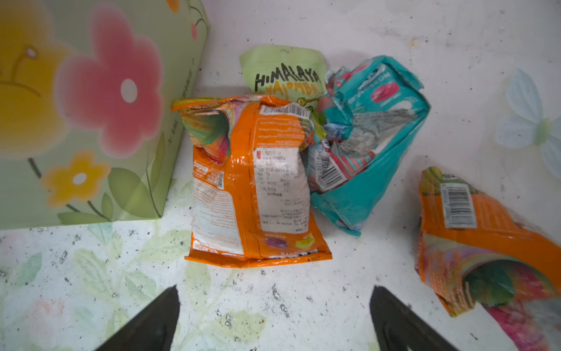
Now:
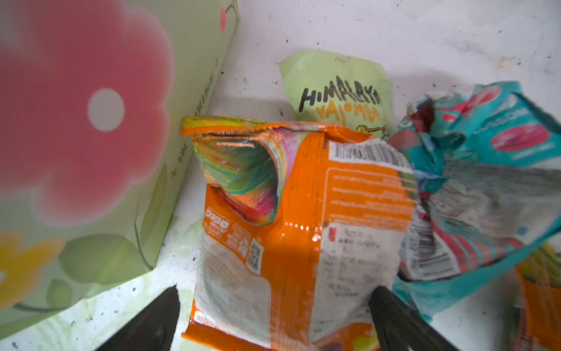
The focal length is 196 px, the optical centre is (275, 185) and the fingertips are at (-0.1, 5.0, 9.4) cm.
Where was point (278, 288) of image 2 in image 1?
[236, 196]
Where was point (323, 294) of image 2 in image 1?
[261, 195]
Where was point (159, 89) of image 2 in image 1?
[155, 79]
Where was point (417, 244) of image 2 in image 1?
[321, 165]
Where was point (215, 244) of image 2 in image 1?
[200, 183]
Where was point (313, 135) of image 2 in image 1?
[254, 103]
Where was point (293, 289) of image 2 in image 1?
[244, 195]
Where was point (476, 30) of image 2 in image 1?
[393, 18]
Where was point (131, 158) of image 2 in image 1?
[142, 122]
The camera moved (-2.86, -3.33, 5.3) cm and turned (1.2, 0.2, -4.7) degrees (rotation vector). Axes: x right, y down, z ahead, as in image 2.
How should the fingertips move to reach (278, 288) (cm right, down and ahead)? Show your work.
Match in image 1: (236, 196)
Lens distortion: small
Corrected for the turn = (236, 196) rotated by (-1.2, -0.2, 4.7) degrees = (234, 197)
Parallax in y = 197 - 288 = -91 px
Pixels from centre = 197 - 185 = 12 px
Depth = (focal length × move down - pixels from centre × move ahead) / parallax = (196 × (-3.33) - 12 × 5.3) / (-91) = (-652.68 - 63.6) / (-91) = -716.28 / (-91) = 7.9 cm
Right of the camera ≈ 0.2 cm
Down from the camera ≈ 3.8 cm
Offset = (right, down, depth) - fingertips = (0.2, 3.8, 7.9) - (-0.1, 5.0, 9.4) = (0.3, -1.2, -1.5) cm
Between the fingers? maybe
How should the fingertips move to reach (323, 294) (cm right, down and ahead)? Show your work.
Match in image 1: (261, 195)
Lens distortion: small
Corrected for the turn = (261, 195) rotated by (-1.2, -0.2, 4.7) degrees = (259, 198)
Parallax in y = 198 - 294 = -96 px
Pixels from centre = 198 - 185 = 13 px
Depth = (focal length × move down - pixels from centre × move ahead) / parallax = (196 × (-3.33) - 13 × 5.3) / (-96) = (-652.68 - 68.9) / (-96) = -721.58 / (-96) = 7.5 cm
Right of the camera ≈ 1.8 cm
Down from the camera ≈ 3.9 cm
Offset = (right, down, depth) - fingertips = (1.8, 3.9, 7.5) - (-0.1, 5.0, 9.4) = (1.9, -1.1, -1.9) cm
Between the fingers? no
